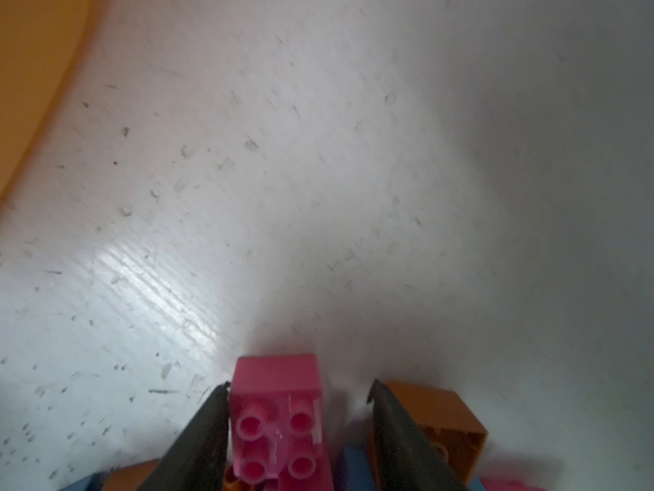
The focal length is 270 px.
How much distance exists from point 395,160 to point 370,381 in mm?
83

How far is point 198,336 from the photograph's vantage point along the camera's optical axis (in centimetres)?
10.2

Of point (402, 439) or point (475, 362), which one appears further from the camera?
point (475, 362)

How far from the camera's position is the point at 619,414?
0.143 metres

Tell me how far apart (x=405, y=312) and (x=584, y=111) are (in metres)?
0.094

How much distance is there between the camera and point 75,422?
3.93 inches

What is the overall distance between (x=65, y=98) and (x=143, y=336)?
78 mm

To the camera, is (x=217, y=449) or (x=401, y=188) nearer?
(x=217, y=449)

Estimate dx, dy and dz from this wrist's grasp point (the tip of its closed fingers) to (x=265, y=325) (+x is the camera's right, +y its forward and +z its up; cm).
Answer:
(-1.6, 1.0, 2.1)

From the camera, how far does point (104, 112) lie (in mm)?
80

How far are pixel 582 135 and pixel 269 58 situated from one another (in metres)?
0.117

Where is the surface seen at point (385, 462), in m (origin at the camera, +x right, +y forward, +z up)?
(0.017, 0.087, -0.062)

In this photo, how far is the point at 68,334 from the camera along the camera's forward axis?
93 millimetres

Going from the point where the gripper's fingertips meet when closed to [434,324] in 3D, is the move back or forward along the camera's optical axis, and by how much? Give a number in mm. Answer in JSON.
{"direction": "forward", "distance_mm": 22}

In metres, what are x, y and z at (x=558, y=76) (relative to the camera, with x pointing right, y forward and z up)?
(0.081, 0.105, 0.056)

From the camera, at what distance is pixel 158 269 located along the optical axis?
3.69 inches

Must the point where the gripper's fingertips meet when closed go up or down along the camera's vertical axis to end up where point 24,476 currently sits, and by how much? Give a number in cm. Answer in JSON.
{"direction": "down", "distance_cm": 3.8}

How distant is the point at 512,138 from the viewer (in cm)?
10.7

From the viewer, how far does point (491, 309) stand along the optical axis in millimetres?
120

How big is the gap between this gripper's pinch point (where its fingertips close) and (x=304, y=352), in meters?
0.018

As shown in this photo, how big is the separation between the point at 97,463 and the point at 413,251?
0.151 m

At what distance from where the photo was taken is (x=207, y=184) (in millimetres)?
91

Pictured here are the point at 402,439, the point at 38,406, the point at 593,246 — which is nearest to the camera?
the point at 402,439

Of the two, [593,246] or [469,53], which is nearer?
[469,53]

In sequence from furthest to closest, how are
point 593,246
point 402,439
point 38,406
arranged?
point 593,246
point 38,406
point 402,439

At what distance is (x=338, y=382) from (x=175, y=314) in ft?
0.229

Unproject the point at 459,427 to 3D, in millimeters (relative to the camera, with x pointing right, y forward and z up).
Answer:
(44, 99, -58)
